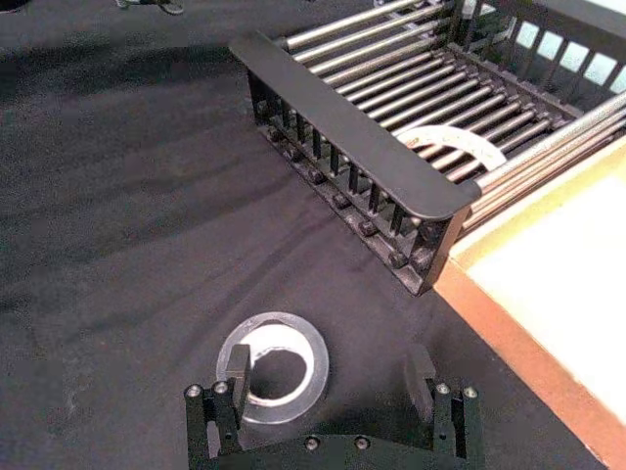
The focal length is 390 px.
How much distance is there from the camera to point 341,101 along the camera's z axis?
0.771ft

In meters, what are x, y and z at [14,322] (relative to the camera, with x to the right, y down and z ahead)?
(-0.196, 0.053, 0.249)

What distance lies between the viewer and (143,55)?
45.3 cm

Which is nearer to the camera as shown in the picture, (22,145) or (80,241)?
(80,241)

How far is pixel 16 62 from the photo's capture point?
453mm

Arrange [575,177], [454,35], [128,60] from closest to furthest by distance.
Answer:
[575,177], [454,35], [128,60]

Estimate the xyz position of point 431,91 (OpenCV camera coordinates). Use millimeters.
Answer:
(111, -143, 366)

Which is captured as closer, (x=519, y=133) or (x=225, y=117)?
(x=519, y=133)

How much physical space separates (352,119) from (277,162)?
0.120 m

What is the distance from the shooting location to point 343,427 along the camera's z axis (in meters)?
0.205

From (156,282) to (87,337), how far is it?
5.3 cm

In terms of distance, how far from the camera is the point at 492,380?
0.216 m

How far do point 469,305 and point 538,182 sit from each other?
99 mm

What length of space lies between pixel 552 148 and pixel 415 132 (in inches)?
4.52

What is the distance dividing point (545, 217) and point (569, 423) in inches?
5.69

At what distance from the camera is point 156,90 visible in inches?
15.95

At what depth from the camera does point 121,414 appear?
21.2 centimetres

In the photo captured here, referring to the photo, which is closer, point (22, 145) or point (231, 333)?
point (231, 333)

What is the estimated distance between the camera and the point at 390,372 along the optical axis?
22.1 cm

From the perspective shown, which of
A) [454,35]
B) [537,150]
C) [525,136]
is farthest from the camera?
[454,35]

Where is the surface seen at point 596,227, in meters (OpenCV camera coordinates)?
(0.202, -0.009, 0.275)

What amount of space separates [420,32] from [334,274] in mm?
273

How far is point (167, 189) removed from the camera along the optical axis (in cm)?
31.6
